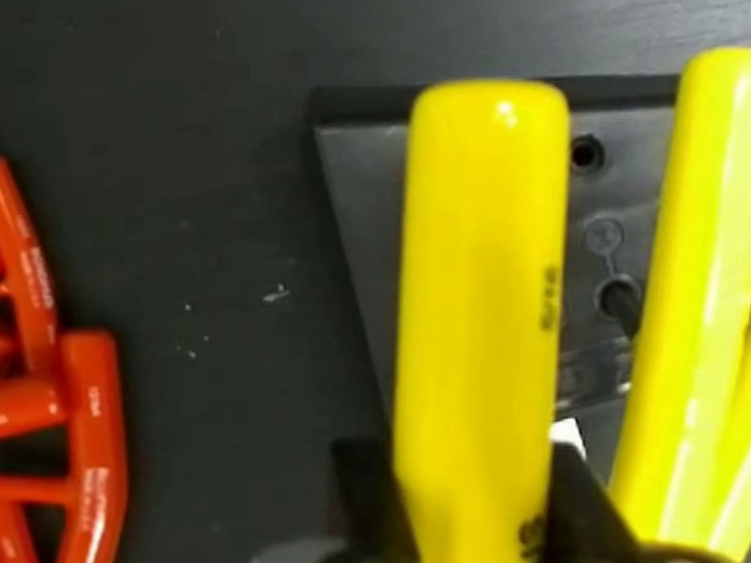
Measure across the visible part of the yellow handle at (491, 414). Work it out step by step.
Physical size ≈ 2.0 cm
Opposite edges: (393, 409), (551, 418)
Size in the image = √((551 - 393)² + (418 - 409)²) = 158 px
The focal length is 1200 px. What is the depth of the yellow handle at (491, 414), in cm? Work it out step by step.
Distance from the camera = focal length · physical size / size in the image = 1200 · 2.0 / 158 = 15.2 cm
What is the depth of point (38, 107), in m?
0.372
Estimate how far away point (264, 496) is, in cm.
37.8
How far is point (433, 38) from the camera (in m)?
0.344
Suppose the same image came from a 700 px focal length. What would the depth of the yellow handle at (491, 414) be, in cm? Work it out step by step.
Distance from the camera = focal length · physical size / size in the image = 700 · 2.0 / 158 = 8.9 cm
